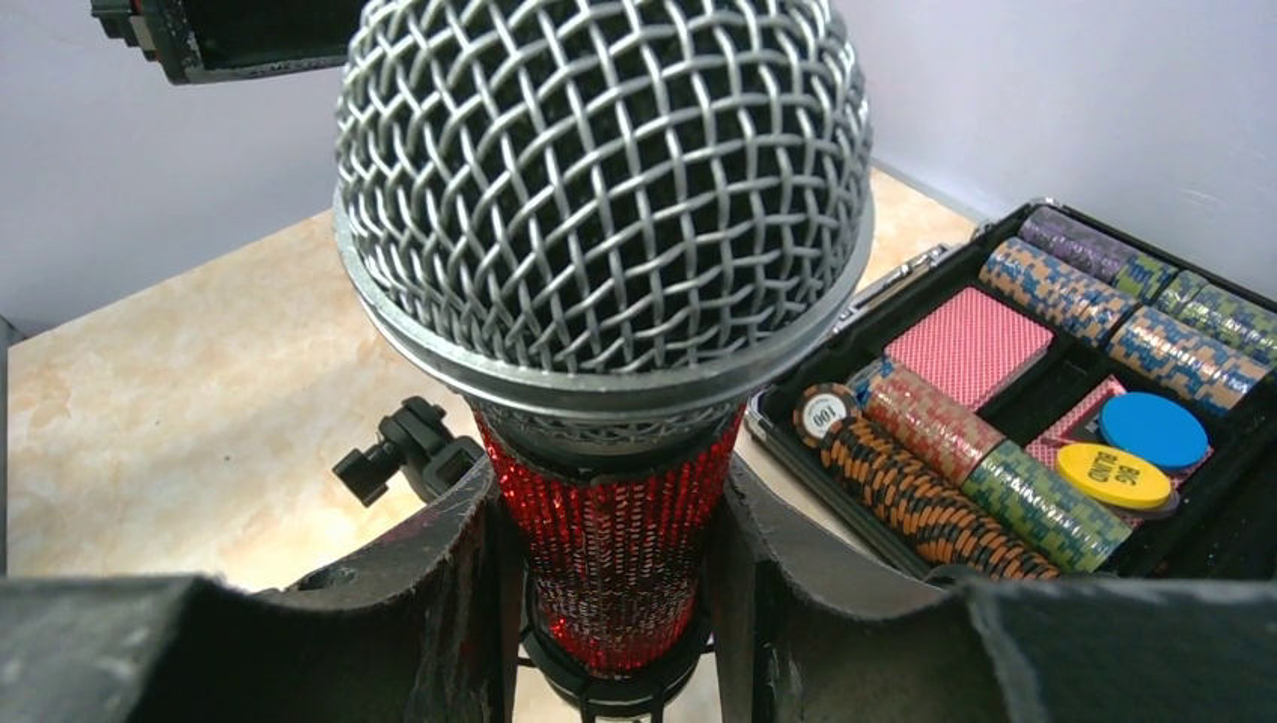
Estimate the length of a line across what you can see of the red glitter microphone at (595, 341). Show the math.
True span ≈ 4.8 cm
Edges: (390, 341), (818, 341)
Span in pixels = 818 - 390 = 428 px
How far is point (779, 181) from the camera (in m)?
0.06
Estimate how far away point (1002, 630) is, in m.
0.03
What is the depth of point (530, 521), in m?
0.10
